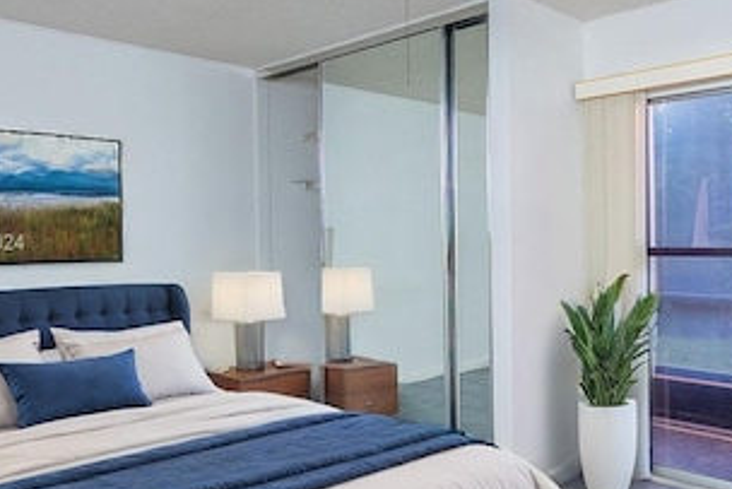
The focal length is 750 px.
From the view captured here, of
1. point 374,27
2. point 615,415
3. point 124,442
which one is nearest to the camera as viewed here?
point 124,442

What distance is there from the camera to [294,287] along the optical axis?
546cm

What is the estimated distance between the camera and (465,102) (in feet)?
13.5

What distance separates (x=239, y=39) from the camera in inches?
185

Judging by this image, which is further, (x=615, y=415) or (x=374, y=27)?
(x=374, y=27)

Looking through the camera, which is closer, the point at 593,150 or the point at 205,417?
the point at 205,417

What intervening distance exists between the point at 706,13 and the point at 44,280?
12.8 ft

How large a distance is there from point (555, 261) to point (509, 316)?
48 centimetres

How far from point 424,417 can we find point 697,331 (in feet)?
5.45

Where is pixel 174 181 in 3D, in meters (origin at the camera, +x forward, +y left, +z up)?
(5.09, 1.18, 0.40)

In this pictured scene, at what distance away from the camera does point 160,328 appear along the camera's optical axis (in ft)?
14.4

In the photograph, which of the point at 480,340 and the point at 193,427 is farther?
the point at 480,340

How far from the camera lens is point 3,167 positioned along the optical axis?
446 centimetres

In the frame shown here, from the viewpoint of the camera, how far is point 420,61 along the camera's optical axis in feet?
14.4

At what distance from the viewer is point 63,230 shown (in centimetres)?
465

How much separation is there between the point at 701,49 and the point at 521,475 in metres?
2.36

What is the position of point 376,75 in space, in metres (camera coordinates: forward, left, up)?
(4.69, -0.09, 1.04)

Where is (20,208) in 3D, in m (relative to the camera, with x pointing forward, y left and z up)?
(4.52, 1.84, 0.20)

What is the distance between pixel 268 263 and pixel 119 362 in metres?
1.71

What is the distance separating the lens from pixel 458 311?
4.18 meters

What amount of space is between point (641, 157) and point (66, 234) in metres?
3.29

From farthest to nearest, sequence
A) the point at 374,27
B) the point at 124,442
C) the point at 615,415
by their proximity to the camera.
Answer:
the point at 374,27, the point at 615,415, the point at 124,442

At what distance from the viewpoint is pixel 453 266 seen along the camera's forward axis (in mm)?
4195
